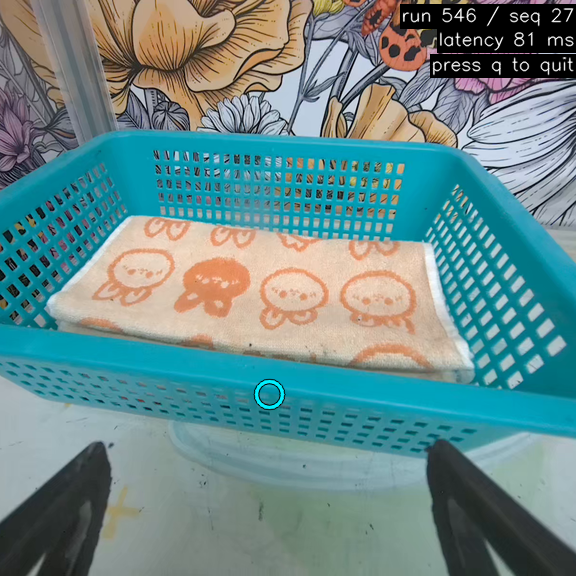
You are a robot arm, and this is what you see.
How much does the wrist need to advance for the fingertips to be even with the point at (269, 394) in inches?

1.0

